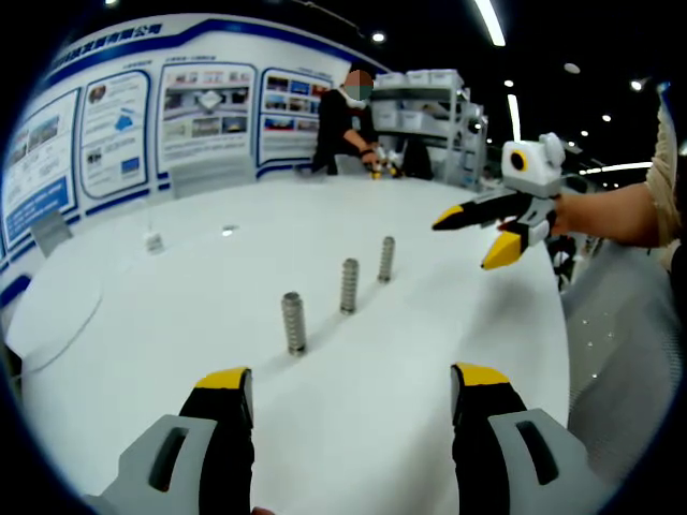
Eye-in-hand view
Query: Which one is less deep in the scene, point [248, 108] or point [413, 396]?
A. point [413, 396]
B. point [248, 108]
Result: A. point [413, 396]
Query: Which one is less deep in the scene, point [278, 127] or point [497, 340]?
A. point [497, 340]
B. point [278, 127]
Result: A. point [497, 340]
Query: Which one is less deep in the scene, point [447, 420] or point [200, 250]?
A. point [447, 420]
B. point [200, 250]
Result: A. point [447, 420]
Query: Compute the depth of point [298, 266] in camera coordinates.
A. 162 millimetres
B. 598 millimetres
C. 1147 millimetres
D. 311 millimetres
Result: D. 311 millimetres
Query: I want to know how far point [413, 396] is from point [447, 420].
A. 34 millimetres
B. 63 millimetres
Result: A. 34 millimetres
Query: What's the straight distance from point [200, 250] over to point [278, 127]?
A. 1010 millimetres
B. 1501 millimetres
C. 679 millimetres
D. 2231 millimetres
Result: D. 2231 millimetres
